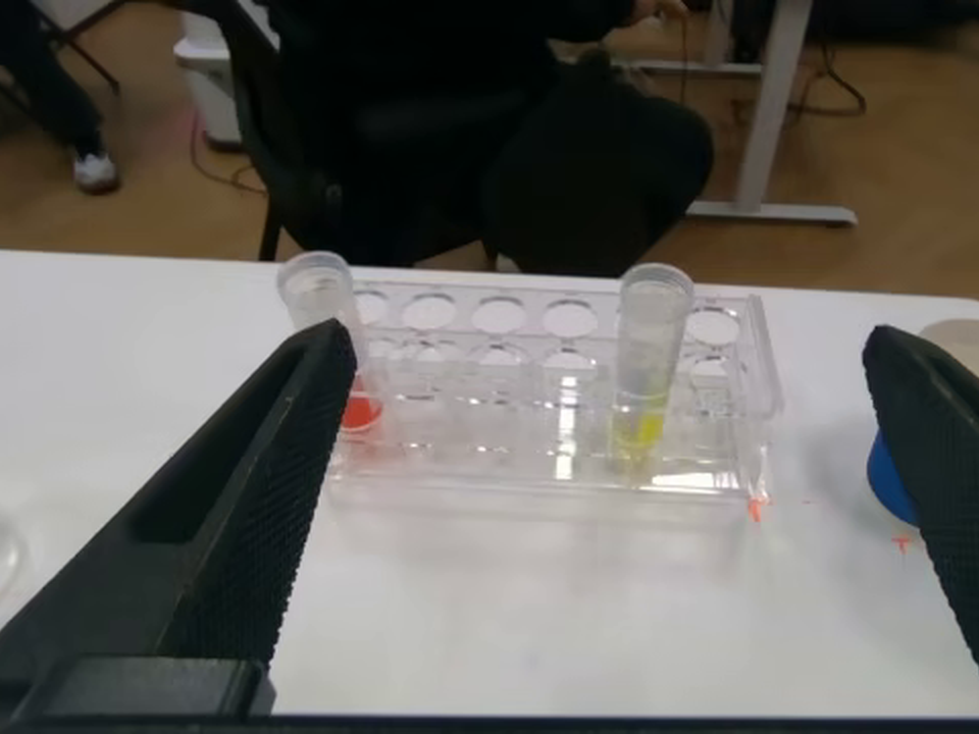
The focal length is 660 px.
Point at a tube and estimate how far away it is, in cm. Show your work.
Location: (649, 378)
Edge pixels: (617, 372), (674, 376)
Span in the image = sqrt((674 - 617)^2 + (376 - 372)^2) = 57 px
True span: about 2.6 cm
Depth = focal length * true span / span in the image = 660 * 2.6 / 57 = 30.1 cm
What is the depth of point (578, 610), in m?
0.310
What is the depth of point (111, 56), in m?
2.519
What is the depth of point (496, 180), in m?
0.877
